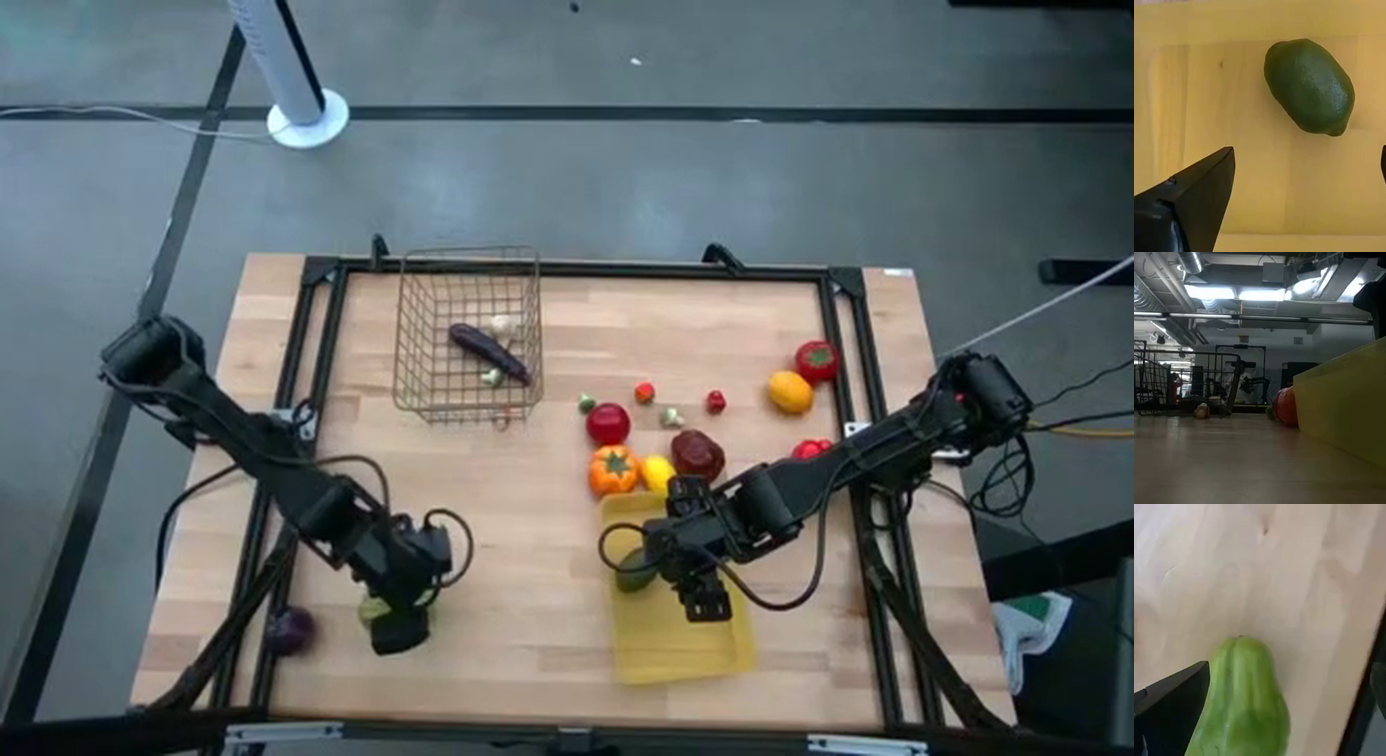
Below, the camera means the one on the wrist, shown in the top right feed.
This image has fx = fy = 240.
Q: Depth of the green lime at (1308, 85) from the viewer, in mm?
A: About 155 mm from the camera.
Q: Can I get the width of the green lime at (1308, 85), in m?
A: It's about 0.048 m across.
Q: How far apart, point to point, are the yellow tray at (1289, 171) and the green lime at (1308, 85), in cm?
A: roughly 8.4 cm
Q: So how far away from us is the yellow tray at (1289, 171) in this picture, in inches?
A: Close to 8.1 in.
